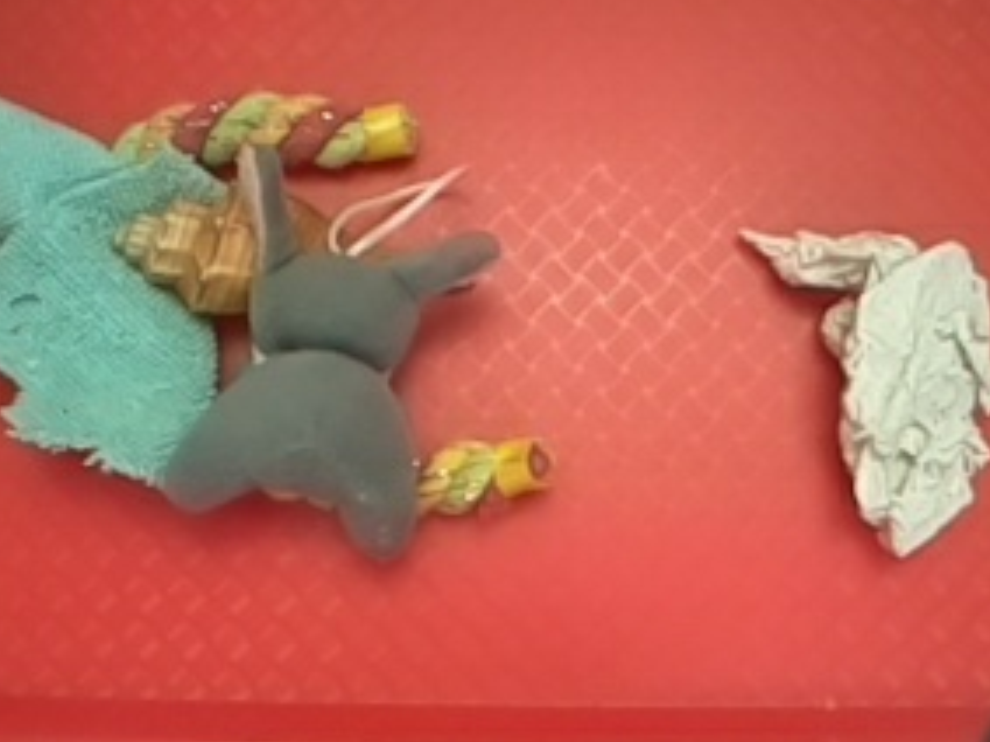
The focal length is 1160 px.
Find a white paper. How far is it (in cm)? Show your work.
Pixel: (907, 327)
Endpoints: (854, 236), (968, 503)
Size in pixels = √((968 - 854)² + (503 - 236)²) = 290 px
Real size ≈ 6.8 cm
Distance from the camera = focal length × real size / size in pixels = 1160 × 6.8 / 290 = 27.2 cm
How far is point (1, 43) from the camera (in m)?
0.288
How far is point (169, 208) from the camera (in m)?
0.268
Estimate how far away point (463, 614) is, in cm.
28.2
